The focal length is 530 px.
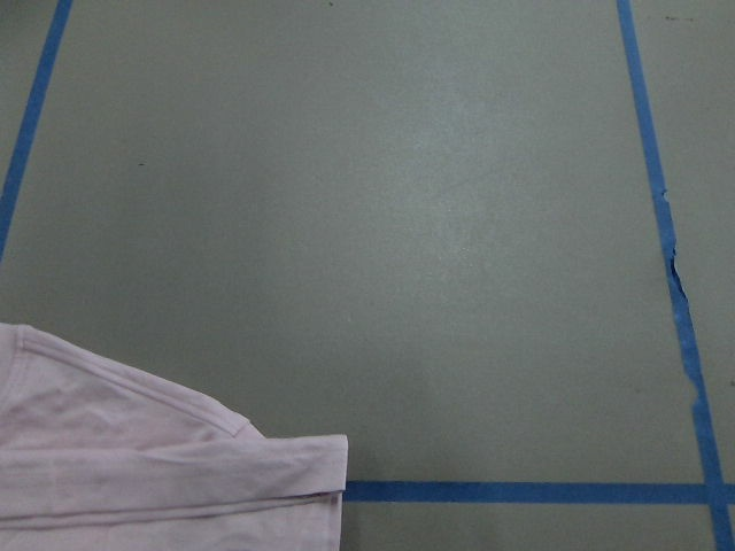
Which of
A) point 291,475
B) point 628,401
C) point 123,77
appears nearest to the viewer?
point 291,475

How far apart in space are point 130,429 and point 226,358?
0.06m

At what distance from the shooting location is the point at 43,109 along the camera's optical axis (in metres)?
0.34

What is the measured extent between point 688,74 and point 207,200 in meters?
0.34

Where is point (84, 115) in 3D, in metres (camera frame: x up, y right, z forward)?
(0.101, -0.182, 0.339)

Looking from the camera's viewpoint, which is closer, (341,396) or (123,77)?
(341,396)

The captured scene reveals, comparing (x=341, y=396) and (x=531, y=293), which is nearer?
(x=341, y=396)

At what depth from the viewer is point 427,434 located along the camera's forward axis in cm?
27.8

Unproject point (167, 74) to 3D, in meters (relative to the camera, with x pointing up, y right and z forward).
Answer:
(0.133, -0.134, 0.353)

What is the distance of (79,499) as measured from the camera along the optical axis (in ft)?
0.85

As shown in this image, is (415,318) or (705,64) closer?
(415,318)

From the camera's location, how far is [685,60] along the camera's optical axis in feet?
1.23

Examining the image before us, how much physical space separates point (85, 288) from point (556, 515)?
27.9 cm

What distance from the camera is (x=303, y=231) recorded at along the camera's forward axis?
0.32 m

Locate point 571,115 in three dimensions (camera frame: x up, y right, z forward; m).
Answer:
(0.106, 0.135, 0.354)

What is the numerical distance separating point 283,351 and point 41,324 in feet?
0.44

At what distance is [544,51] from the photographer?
1.224ft

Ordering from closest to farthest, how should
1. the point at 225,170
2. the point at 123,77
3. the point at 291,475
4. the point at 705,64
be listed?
1. the point at 291,475
2. the point at 225,170
3. the point at 123,77
4. the point at 705,64

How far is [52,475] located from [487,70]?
0.35 metres

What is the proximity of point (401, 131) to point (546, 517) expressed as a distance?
23.8 centimetres

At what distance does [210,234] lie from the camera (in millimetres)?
313

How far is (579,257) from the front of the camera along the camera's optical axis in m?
0.32

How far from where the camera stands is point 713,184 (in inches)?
13.36
